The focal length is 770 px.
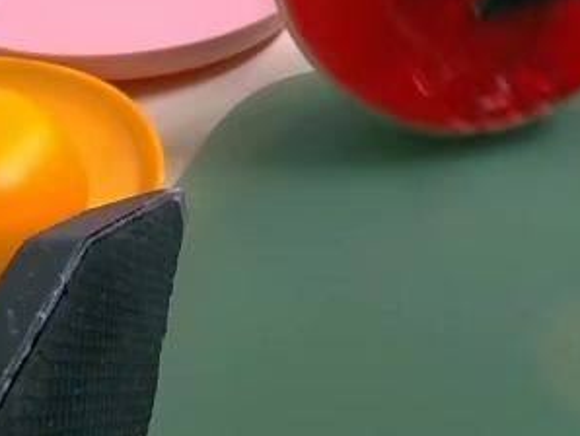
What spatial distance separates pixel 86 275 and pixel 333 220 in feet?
0.642

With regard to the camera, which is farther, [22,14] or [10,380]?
[22,14]

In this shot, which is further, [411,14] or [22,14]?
[22,14]

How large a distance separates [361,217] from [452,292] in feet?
0.152

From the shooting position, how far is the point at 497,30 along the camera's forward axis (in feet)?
0.880

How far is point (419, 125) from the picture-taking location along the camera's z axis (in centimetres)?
28.4

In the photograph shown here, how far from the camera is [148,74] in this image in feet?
1.128

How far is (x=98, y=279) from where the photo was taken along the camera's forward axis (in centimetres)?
7.8

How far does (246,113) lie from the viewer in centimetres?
32.5

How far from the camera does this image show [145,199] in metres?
0.093

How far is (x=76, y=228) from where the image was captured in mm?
81

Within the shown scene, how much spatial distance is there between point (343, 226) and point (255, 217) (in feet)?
0.102

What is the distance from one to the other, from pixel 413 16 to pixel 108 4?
0.671 feet

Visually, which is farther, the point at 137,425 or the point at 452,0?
the point at 452,0

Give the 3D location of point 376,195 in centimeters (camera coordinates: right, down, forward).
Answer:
(3.2, -0.8, 27.6)

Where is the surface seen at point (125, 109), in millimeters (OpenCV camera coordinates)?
(-63, -42, 304)

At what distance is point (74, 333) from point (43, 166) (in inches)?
6.79

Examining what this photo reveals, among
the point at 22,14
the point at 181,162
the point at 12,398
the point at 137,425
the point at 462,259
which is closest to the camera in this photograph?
the point at 12,398

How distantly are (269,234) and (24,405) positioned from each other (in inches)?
7.91

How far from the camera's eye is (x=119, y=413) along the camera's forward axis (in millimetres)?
82

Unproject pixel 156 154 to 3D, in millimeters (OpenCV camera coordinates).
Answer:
(-47, -23, 280)

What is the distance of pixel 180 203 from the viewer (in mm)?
99

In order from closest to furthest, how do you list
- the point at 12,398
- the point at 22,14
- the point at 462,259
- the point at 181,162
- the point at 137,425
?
1. the point at 12,398
2. the point at 137,425
3. the point at 462,259
4. the point at 181,162
5. the point at 22,14
